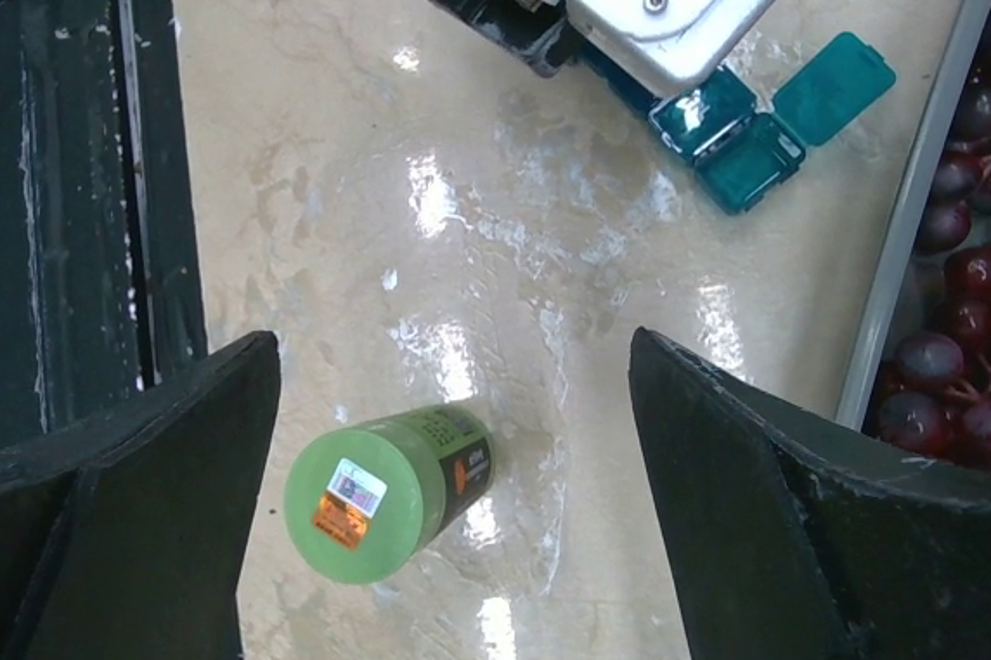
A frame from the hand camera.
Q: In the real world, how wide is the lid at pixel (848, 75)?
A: Approx. 28 millimeters.
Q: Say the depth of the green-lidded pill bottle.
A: Approx. 218 millimeters.
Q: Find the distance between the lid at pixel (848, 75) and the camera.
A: Approx. 259 millimeters.
